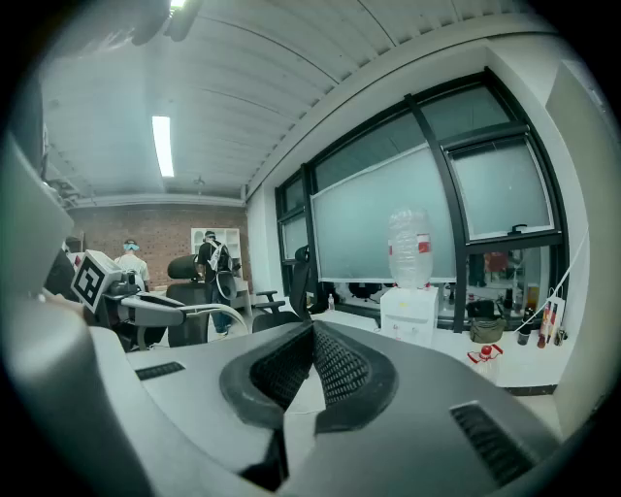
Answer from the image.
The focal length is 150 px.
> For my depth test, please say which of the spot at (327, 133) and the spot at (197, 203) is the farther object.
The spot at (197, 203).
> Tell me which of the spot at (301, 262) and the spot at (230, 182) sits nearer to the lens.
The spot at (301, 262).
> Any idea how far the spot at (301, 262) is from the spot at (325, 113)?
1.74 meters.
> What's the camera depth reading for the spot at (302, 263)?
1.46 meters.
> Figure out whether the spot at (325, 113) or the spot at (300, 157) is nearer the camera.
The spot at (325, 113).
